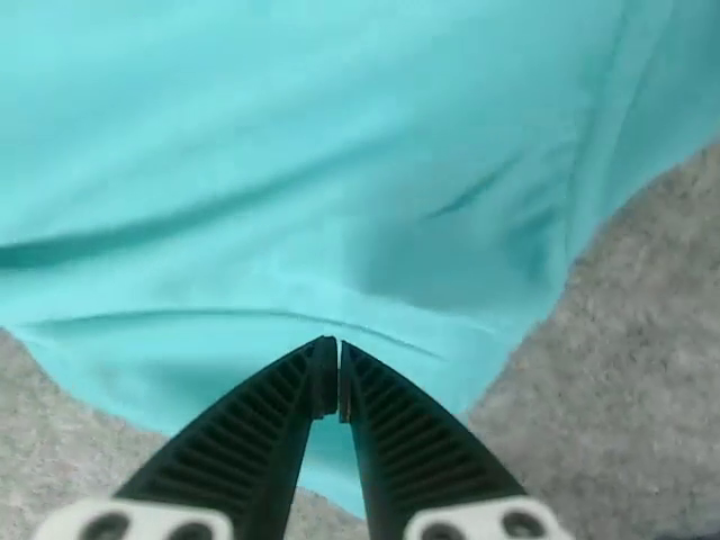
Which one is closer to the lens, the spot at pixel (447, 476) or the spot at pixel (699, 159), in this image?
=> The spot at pixel (447, 476) is the nearer one.
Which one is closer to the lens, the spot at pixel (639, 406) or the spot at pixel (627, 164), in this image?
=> The spot at pixel (627, 164) is the nearer one.
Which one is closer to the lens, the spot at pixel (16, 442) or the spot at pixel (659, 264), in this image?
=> The spot at pixel (659, 264) is the nearer one.
